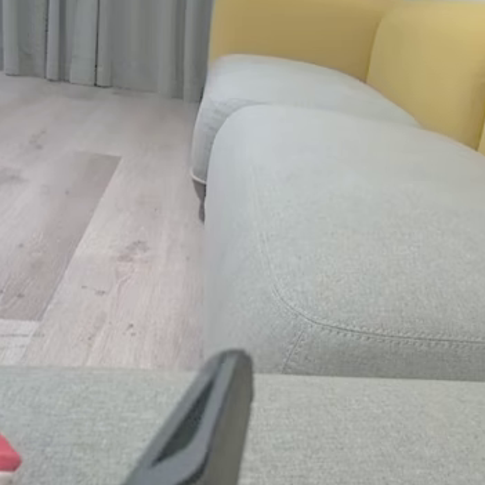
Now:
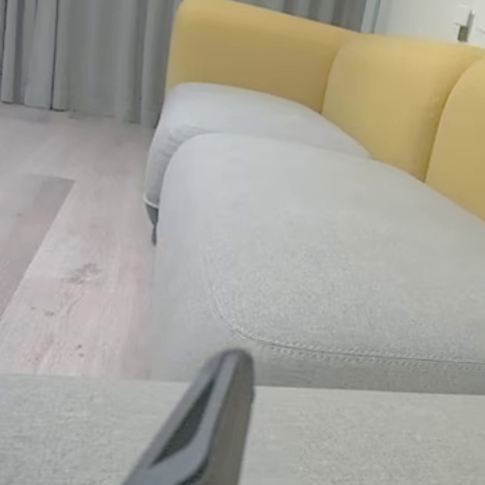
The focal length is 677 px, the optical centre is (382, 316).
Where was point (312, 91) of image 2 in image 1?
[357, 60]
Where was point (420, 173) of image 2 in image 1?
[473, 142]
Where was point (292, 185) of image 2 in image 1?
[346, 157]
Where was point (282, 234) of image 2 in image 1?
[341, 208]
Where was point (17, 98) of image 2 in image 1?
[62, 76]
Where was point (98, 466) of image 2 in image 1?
hidden
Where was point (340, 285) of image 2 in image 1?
[406, 263]
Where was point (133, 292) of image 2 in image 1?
[182, 269]
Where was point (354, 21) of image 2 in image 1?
out of view
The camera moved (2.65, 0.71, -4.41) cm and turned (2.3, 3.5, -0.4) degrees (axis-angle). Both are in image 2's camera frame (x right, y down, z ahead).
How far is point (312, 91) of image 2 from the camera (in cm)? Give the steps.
In image 1: (357, 60)
Lens distortion: small
With the camera's turn undone = (357, 60) rotated by (-2.3, -3.5, 0.4) degrees = (318, 89)
Parallax in x = 318 - 312 = 6 px, too small to triangulate
Depth ~ 268.7 cm
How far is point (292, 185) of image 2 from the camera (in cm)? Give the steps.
In image 1: (346, 157)
Lens distortion: small
With the camera's turn undone = (346, 157) rotated by (-2.3, -3.5, 0.4) degrees = (306, 184)
Parallax in x = 306 - 292 = 14 px
Pixels from centre = 306 - 382 = -76 px
Depth = (focal length * move right - pixels from centre * move ahead) / parallax = (677 * 2.65 - (-76) * (-4.41)) / 14 = (1794.05 - 335.16) / 14 = 1458.89 / 14 = 104.2 cm
